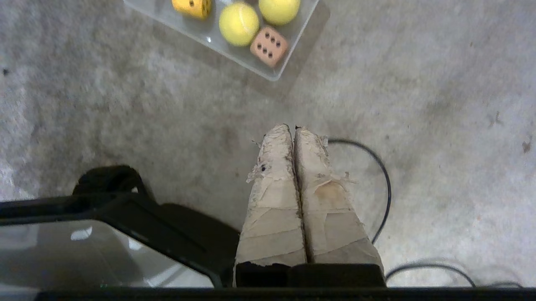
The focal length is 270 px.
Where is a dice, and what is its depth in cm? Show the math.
Pixel: (269, 47)
Edge pixels: (256, 36), (282, 56)
Size in pixels = sqrt((282 - 256)^2 + (56 - 36)^2) = 33 px
Actual size: about 5.1 cm
Distance = focal length * actual size / size in pixels = 270 * 5.1 / 33 = 41.7 cm
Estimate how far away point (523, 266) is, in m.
0.565
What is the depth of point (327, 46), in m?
0.464
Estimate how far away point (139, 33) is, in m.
0.475
